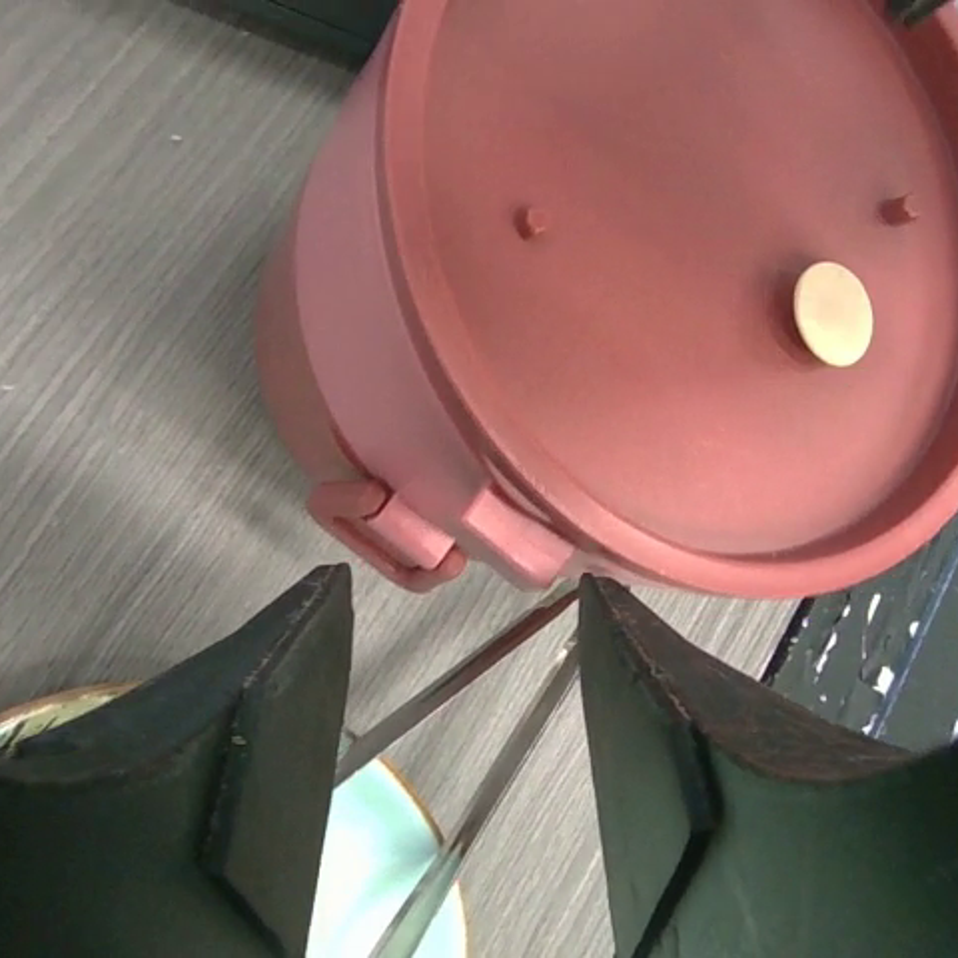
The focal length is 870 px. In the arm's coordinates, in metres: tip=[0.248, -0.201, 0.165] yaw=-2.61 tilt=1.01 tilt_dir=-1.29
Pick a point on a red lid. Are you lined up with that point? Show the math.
Red lid: pixel (649, 150)
Spot straight below the gripper: (301, 573)
Offset right in the picture ≈ 0.033 m
Offset up in the picture ≈ 0.080 m
Picture right, in the arm's axes = (cos(yaw), sin(yaw)) = (cos(-2.61), sin(-2.61)) = (-0.862, -0.507)
Picture up, in the arm's axes = (-sin(yaw), cos(yaw)) = (0.507, -0.862)
Move = offset right × picture right + offset up × picture up = 0.033 × (-0.862, -0.507) + 0.080 × (0.507, -0.862) = (0.012, -0.086) m
Target = tip + move = (0.248, -0.201) + (0.012, -0.086) = (0.260, -0.287) m
Distance to move = √(0.012² + (-0.086)²) = 0.087 m
Lined up (within 0.02 m)? 0.087 ≥ 0.02, so no
